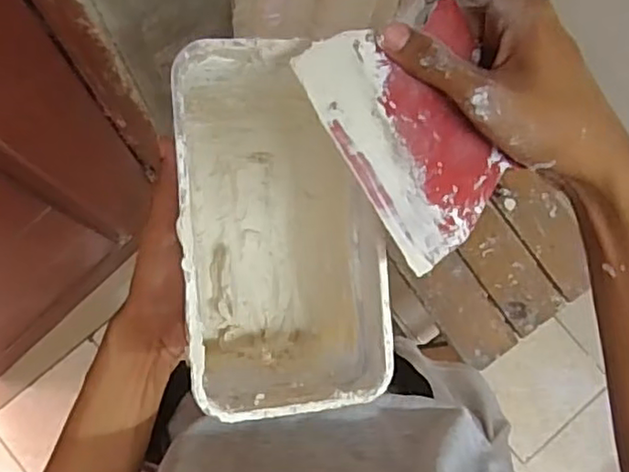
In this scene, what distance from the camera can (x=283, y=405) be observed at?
0.337 meters

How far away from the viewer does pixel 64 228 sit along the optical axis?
110.1cm

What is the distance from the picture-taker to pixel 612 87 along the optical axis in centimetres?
120.1

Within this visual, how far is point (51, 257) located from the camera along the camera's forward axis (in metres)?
1.114

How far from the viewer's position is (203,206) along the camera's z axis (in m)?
0.455

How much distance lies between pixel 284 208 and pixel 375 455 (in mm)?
184

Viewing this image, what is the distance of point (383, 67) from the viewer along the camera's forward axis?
0.334m

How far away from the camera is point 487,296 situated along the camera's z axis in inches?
42.51

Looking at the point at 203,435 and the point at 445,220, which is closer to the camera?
the point at 445,220

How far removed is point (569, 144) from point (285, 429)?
0.252 meters

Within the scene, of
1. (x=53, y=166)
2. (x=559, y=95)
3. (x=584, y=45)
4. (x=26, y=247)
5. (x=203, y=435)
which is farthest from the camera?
(x=584, y=45)

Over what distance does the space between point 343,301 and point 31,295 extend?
92.0cm

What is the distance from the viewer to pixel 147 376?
1.434ft

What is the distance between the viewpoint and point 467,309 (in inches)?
42.11

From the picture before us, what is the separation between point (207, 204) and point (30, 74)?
28.6cm

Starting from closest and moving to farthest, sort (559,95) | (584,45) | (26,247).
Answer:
(559,95) → (26,247) → (584,45)

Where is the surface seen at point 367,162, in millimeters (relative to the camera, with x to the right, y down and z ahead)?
(26, -37, 323)

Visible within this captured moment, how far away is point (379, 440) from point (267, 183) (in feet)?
0.642

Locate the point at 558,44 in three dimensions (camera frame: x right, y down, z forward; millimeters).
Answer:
(120, -95, 319)

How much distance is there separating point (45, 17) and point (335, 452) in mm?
437

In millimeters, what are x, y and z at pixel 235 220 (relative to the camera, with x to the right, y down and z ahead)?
(-58, -11, 461)

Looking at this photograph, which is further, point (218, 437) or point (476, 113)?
point (218, 437)

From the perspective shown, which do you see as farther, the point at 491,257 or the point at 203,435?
the point at 491,257
